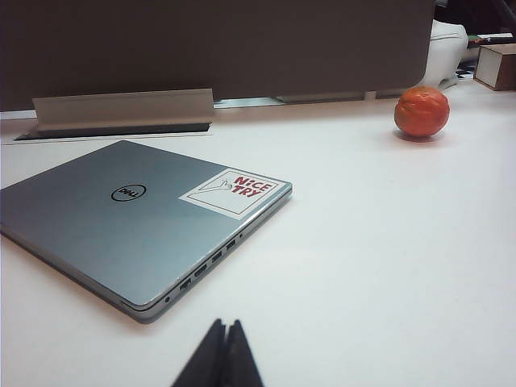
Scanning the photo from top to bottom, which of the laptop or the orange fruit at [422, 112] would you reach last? the laptop
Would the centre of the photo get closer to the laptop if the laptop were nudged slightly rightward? yes
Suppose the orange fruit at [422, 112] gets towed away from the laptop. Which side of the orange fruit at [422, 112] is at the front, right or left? right
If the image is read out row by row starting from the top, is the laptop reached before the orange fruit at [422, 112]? no
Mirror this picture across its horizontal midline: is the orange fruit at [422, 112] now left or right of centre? right
